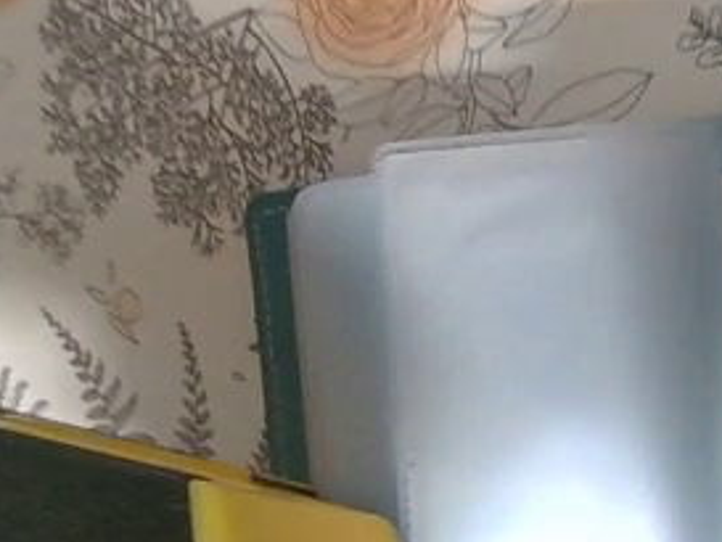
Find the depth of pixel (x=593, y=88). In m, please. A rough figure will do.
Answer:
0.16
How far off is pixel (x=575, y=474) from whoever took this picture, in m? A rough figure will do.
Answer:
0.14
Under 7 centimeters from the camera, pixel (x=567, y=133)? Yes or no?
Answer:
no
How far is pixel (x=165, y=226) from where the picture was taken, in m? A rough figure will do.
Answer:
0.22
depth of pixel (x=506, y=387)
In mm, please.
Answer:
145
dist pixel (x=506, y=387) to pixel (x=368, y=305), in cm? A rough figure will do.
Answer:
3
